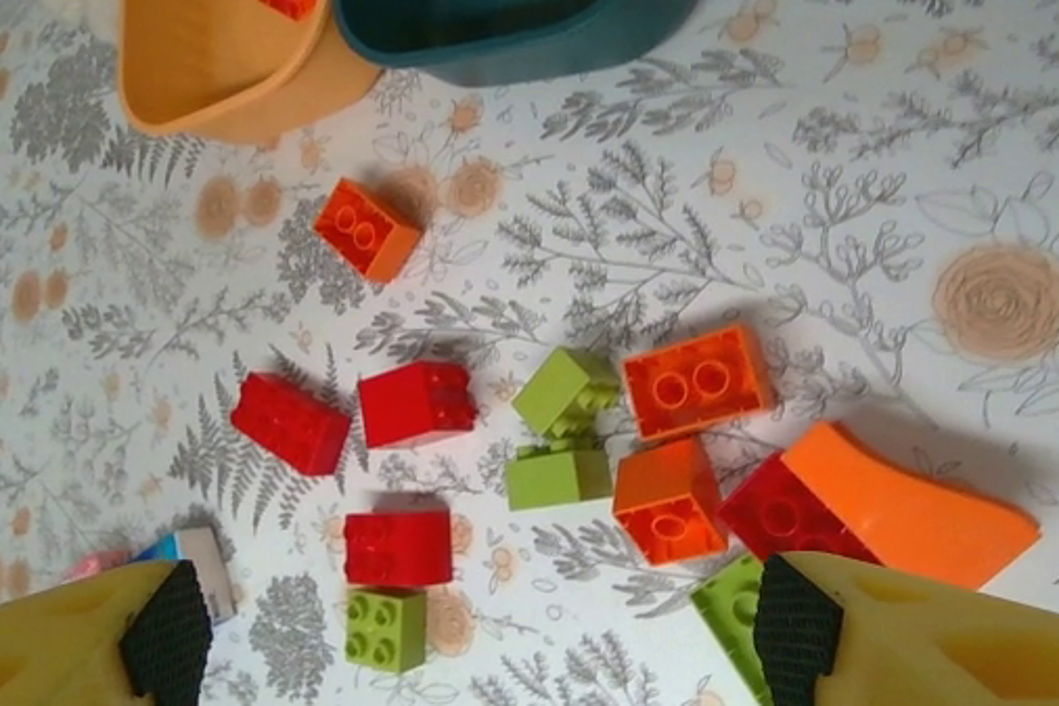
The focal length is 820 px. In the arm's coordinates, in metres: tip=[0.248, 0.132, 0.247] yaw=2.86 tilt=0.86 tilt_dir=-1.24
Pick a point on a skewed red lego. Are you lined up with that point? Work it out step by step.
Skewed red lego: pixel (417, 403)
Where the gripper would land, going straight down: (835, 509)
Offset right in the image ≈ -0.164 m
Offset up in the image ≈ 0.043 m
Image right, in the arm's axes = (cos(yaw), sin(yaw)) = (cos(2.86), sin(2.86)) = (-0.961, 0.278)
Image up, in the arm's axes = (-sin(yaw), cos(yaw)) = (-0.278, -0.961)
Move = offset right × image right + offset up × image up = -0.164 × (-0.961, 0.278) + 0.043 × (-0.278, -0.961) = (0.146, -0.087) m
Goal = tip + move = (0.248, 0.132) + (0.146, -0.087) = (0.394, 0.045) m
Distance to move = √(0.146² + (-0.087)²) = 0.170 m
Lined up (within 0.02 m)? 0.170 ≥ 0.02, so no
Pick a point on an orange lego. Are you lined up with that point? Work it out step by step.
Orange lego: pixel (930, 528)
Where the gripper would land, going straight down: (835, 509)
Offset right in the image ≈ 0.026 m
Offset up in the image ≈ -0.006 m
Image right, in the arm's axes = (cos(yaw), sin(yaw)) = (cos(2.86), sin(2.86)) = (-0.961, 0.278)
Image up, in the arm's axes = (-sin(yaw), cos(yaw)) = (-0.278, -0.961)
Move = offset right × image right + offset up × image up = 0.026 × (-0.961, 0.278) + (-0.006) × (-0.278, -0.961) = (-0.023, 0.013) m
Goal = tip + move = (0.248, 0.132) + (-0.023, 0.013) = (0.225, 0.145) m
Distance to move = √((-0.023)² + 0.013²) = 0.026 m
Lined up (within 0.02 m)? 0.026 ≥ 0.02, so no
